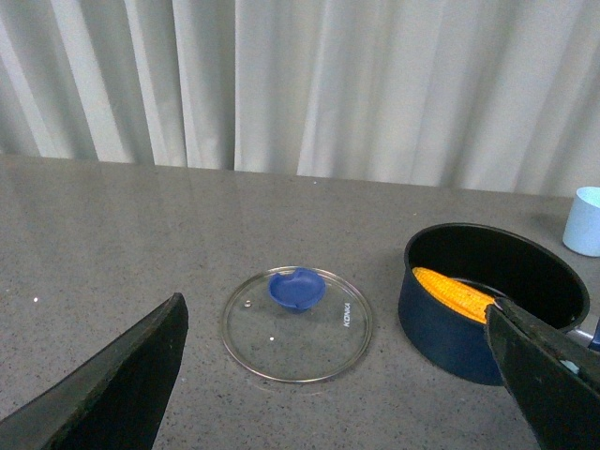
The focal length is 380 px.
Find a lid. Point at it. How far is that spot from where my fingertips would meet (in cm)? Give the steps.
Where the fingertips would meet: pixel (331, 309), depth ≈ 10.2 cm
Lid: pixel (297, 323), depth ≈ 42.2 cm
Ahead = object depth - fingertip depth = 42.2 - 10.2 = 32.0 cm
Right of the fingertips ≈ -1.1 cm
Down from the fingertips ≈ 8.4 cm
Distance = sqrt(ahead^2 + right^2 + down^2) = sqrt(32.0^2 + (-1.1)^2 + 8.4^2) = 33.1 cm
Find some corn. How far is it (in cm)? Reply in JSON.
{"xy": [454, 292], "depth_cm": 36.1}
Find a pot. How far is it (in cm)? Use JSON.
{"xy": [450, 333], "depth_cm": 34.3}
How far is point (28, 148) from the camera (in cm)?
82.6
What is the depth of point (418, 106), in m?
0.65
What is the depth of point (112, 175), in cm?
75.9
